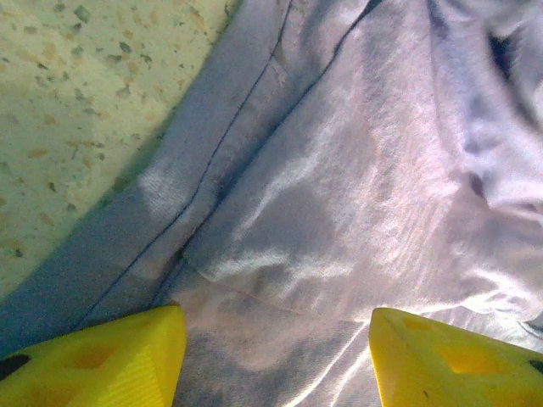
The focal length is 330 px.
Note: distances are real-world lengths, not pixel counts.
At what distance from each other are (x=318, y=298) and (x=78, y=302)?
82mm

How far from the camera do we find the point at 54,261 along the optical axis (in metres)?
0.074

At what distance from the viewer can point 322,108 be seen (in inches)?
4.45

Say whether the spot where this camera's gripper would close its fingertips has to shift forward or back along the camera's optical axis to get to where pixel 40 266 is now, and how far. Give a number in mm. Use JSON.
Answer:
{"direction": "back", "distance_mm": 20}

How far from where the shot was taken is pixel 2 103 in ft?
0.213

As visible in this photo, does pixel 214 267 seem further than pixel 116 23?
Yes

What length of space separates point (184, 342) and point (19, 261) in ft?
0.157

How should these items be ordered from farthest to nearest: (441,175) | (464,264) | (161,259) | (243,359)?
(464,264) > (441,175) > (243,359) > (161,259)

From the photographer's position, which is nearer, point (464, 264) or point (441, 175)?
point (441, 175)

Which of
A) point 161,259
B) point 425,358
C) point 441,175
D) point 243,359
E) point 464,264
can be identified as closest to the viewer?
point 425,358

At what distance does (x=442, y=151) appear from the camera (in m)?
0.144

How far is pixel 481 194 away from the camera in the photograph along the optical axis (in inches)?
6.67

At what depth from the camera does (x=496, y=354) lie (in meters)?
0.066

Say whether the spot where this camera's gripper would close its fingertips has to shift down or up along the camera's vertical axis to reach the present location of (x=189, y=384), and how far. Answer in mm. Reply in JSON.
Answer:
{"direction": "down", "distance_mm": 21}

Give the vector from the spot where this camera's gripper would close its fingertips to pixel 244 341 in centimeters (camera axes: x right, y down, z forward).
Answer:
(-1.0, 1.2, 1.6)

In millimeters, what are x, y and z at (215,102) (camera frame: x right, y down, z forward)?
(-15, -28, 91)

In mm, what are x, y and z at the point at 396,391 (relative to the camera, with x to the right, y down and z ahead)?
(29, 43, 75)

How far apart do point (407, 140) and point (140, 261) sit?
0.348 ft

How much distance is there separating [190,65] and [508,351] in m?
0.098

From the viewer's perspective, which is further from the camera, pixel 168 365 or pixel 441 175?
pixel 441 175

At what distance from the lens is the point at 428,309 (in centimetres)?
16.3

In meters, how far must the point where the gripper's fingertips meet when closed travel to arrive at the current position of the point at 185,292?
0.027

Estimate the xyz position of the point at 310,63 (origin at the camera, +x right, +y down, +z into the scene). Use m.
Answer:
(0.013, -0.046, 0.109)

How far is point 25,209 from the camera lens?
2.74 inches

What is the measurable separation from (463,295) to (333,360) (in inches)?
3.44

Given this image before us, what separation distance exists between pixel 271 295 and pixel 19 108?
86 mm

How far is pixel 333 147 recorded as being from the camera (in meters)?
0.118
